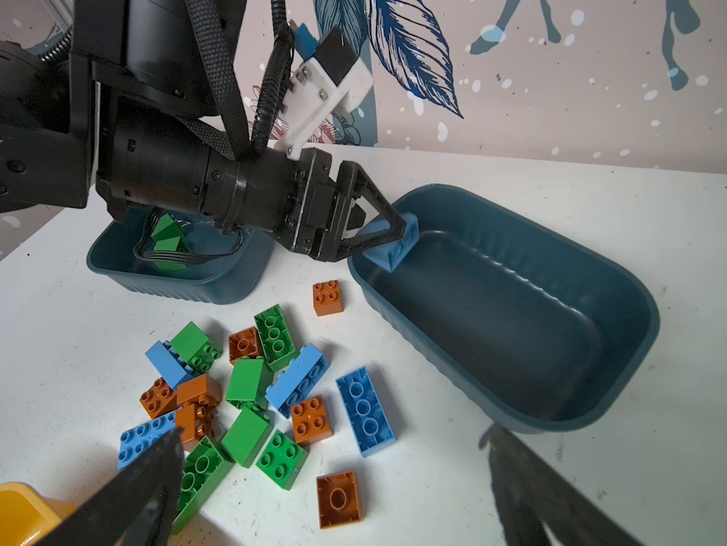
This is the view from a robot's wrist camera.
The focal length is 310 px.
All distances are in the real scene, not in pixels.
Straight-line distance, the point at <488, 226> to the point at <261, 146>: 26.3 centimeters.
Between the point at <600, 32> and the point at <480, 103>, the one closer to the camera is the point at <600, 32>.
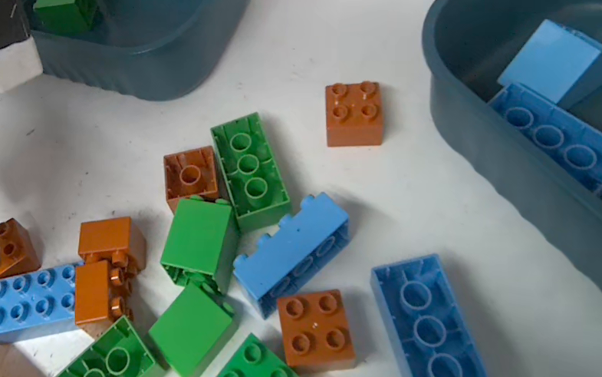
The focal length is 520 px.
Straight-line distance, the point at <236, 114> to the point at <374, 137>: 9.1 centimeters.
